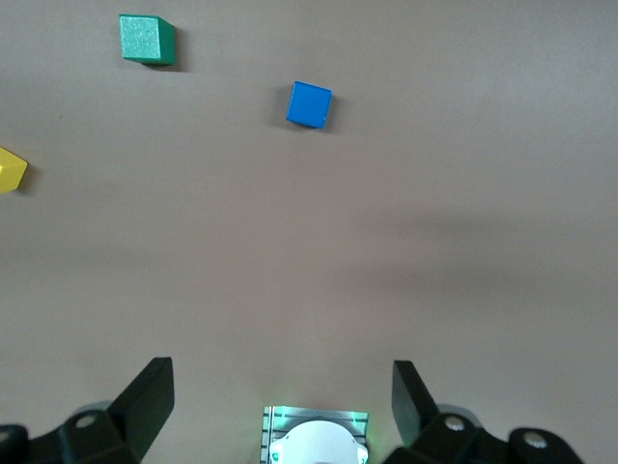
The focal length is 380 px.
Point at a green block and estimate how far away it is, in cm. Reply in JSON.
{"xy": [147, 38], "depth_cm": 45.6}
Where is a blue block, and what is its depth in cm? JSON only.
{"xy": [310, 101], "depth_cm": 47.9}
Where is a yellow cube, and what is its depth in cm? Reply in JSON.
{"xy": [12, 164], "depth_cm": 52.1}
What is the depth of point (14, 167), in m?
0.527
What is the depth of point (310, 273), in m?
0.612
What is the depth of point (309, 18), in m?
0.497
